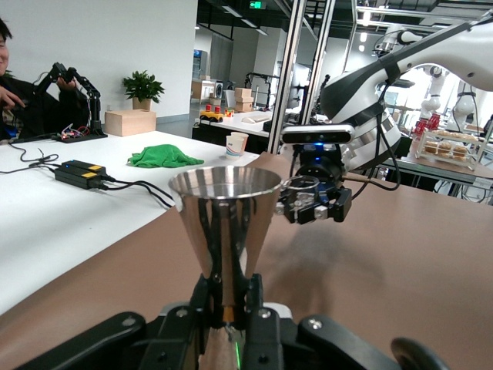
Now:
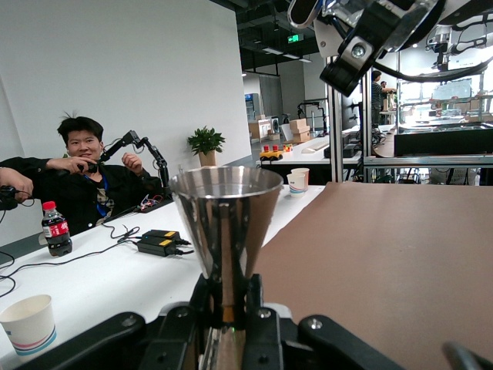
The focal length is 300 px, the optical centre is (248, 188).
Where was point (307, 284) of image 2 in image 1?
hidden
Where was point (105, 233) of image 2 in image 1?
[13, 155]
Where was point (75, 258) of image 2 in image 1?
out of view
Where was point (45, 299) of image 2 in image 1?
out of view
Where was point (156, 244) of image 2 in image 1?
[78, 175]
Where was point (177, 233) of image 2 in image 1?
[103, 168]
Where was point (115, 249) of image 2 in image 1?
[26, 172]
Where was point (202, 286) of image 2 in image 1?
on the gripper
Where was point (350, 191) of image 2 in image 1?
[282, 164]
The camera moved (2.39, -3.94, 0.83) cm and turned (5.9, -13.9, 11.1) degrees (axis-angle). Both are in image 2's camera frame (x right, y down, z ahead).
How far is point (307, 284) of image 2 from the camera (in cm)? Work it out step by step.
In image 1: hidden, so can't triangulate
Depth ≈ 57.6 cm
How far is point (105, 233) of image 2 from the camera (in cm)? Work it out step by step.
In image 1: (13, 155)
Lens distortion: small
With the camera's turn undone = (13, 155) rotated by (-5.9, 13.9, -11.1) degrees = (114, 221)
Parallax in y = 221 - 233 = -12 px
Pixels from centre = 221 - 188 = 33 px
Depth = (focal length × move down - pixels from centre × move ahead) / parallax = (300 × (-3.94) - 33 × 0.83) / (-12) = (-1182 - 27.39) / (-12) = -1209.39 / (-12) = 100.8 cm
